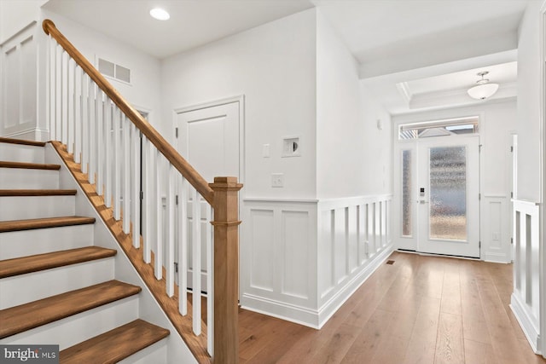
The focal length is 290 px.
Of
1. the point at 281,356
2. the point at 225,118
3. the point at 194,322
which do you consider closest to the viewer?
the point at 194,322

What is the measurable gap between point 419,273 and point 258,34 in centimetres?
362

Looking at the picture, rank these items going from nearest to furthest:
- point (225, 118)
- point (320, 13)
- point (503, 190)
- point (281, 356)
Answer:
1. point (281, 356)
2. point (320, 13)
3. point (225, 118)
4. point (503, 190)

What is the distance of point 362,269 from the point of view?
3.65 metres

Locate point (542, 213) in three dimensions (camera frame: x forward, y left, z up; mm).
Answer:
(2061, -1889, -222)

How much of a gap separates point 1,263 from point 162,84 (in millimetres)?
2633

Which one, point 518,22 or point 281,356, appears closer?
point 281,356

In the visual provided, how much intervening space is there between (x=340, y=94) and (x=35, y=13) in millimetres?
2964

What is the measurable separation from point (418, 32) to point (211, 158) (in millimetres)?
2502

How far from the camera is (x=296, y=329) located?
2.41 metres

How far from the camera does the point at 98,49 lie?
3.04 m

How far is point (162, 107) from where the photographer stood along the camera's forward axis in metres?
3.59

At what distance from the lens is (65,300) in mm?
1529

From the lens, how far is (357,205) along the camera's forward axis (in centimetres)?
350

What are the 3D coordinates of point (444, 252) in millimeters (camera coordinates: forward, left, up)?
(5066, -2952, -1222)

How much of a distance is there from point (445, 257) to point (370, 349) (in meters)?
3.66

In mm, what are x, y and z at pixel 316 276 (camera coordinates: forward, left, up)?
(2486, -365, -802)

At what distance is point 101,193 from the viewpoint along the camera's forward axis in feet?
6.83

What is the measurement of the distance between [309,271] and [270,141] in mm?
1231

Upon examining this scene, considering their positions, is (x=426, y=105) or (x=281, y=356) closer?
(x=281, y=356)

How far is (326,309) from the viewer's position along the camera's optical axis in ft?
8.51

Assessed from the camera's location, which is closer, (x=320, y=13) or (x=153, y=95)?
(x=320, y=13)

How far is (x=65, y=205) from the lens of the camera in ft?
6.84
